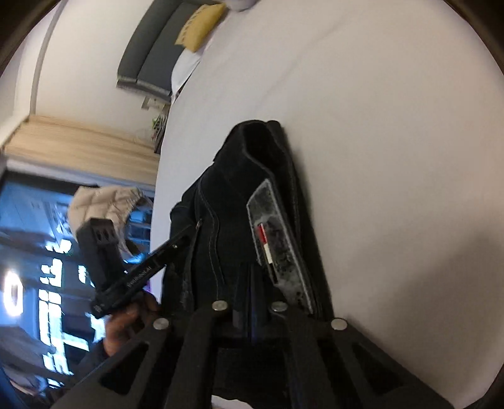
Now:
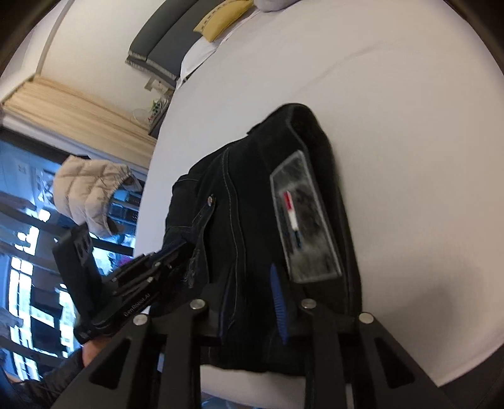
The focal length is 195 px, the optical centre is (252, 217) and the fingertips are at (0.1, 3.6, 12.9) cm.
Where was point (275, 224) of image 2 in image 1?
[255, 256]
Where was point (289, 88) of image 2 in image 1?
[260, 90]
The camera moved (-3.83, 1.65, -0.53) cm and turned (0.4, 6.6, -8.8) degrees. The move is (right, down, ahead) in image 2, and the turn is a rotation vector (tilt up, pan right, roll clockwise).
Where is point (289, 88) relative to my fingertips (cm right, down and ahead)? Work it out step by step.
In image 1: (260, 90)
Lens distortion: too large to triangulate
Estimated depth ~ 20.9 cm
Right of the camera ~ 4.8 cm
Down from the camera ~ -16.9 cm
Offset = (right, down, depth) - fingertips = (4.8, -16.9, 20.9) - (0.1, 3.6, 12.9) = (4.7, -20.5, 8.0) cm
Between the fingers? no
